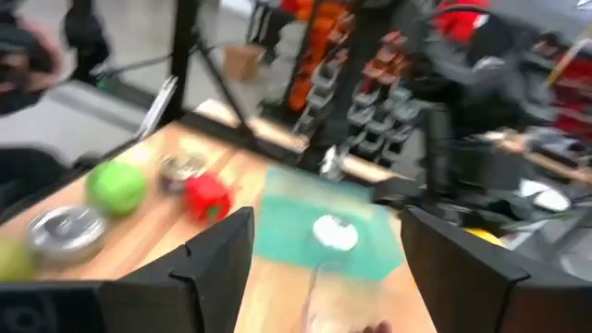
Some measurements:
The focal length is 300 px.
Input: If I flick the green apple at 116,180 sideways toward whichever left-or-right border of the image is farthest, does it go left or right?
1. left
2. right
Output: 2
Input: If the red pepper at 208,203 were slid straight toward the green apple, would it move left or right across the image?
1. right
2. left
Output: 2
